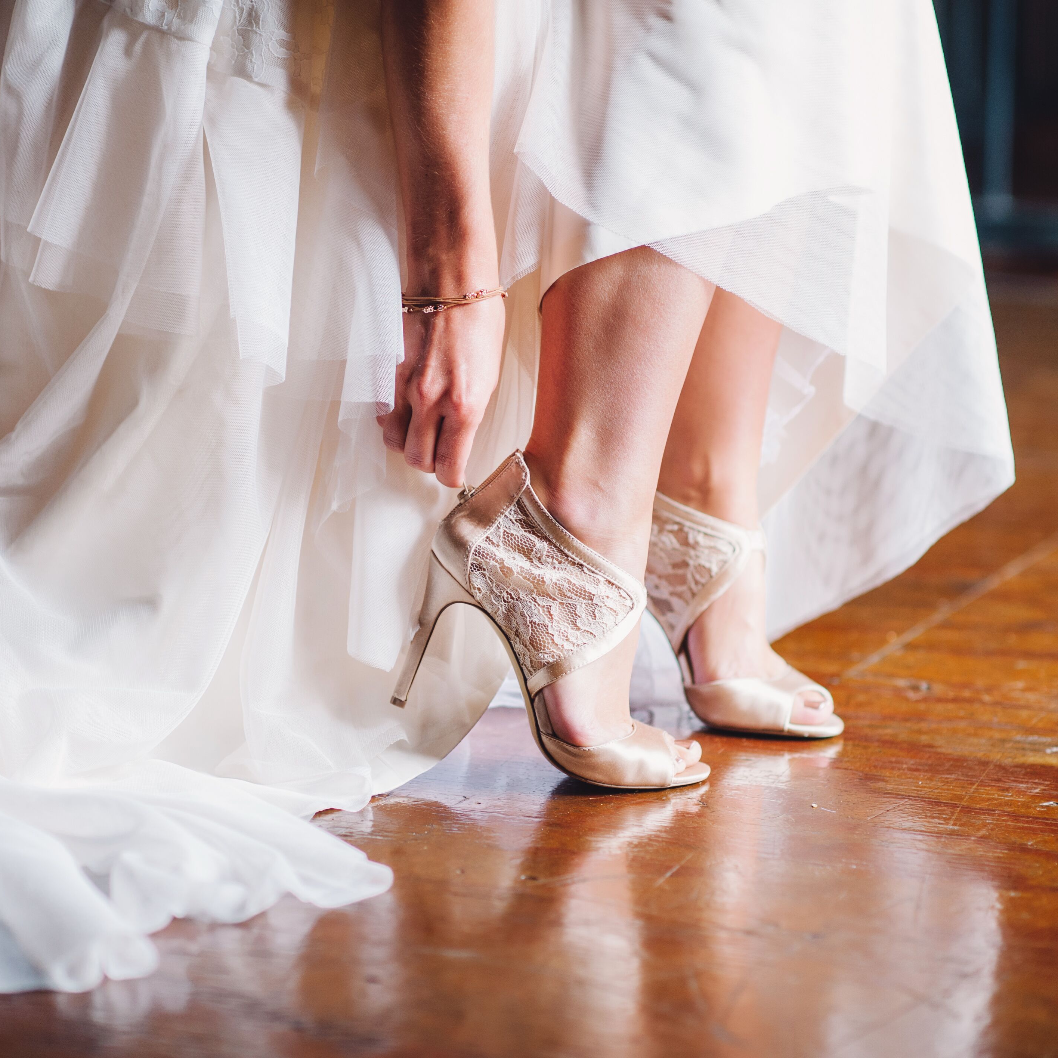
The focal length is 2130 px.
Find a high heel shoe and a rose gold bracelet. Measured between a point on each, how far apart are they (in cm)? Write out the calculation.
High heel shoe: at (542, 618), depth ≈ 139.0 cm
Rose gold bracelet: at (448, 301), depth ≈ 136.3 cm
Gap in the image plane ≈ 21.2 cm
Depth gap = 139.0 - 136.3 = 2.7 cm
Straight-line distance = √(gap in the image plane² + depth gap²) = √(21.2² + 2.7²) = 21.4 cm
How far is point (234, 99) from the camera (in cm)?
136.0
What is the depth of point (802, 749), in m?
1.504
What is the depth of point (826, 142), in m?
1.382
